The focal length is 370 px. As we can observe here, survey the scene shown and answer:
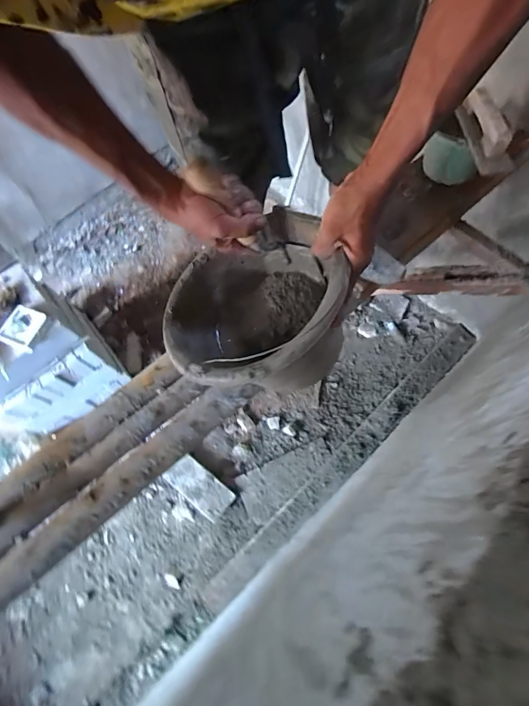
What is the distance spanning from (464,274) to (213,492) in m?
1.812

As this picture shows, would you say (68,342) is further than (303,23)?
Yes

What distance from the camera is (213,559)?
7.218 feet

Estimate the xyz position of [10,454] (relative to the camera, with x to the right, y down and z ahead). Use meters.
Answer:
(-1.640, 0.652, 2.376)

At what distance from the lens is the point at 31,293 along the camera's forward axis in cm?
204.2

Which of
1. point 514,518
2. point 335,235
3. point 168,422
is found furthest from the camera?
point 168,422

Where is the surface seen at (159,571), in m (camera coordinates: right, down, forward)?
(-0.640, 1.328, 2.239)

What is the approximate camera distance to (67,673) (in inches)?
81.56

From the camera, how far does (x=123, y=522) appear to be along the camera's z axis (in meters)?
2.348

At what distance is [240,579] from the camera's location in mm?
2097

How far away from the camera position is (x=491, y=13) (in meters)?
0.269

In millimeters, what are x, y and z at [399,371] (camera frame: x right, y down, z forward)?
(974, 136, 2663)

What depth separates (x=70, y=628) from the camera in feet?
7.087

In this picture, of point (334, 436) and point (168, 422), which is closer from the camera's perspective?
point (168, 422)

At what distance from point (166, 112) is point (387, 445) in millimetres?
2226

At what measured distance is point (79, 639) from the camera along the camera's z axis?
213.7 centimetres

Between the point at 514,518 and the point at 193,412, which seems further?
the point at 193,412

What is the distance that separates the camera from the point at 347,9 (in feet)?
1.413

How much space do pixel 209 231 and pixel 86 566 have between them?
261.5 centimetres

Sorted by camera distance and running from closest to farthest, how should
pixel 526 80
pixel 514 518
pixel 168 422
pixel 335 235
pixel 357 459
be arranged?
pixel 335 235
pixel 514 518
pixel 168 422
pixel 526 80
pixel 357 459

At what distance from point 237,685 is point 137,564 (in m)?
1.688

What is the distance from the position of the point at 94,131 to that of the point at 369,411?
7.906 feet

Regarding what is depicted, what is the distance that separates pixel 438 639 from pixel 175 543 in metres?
2.214
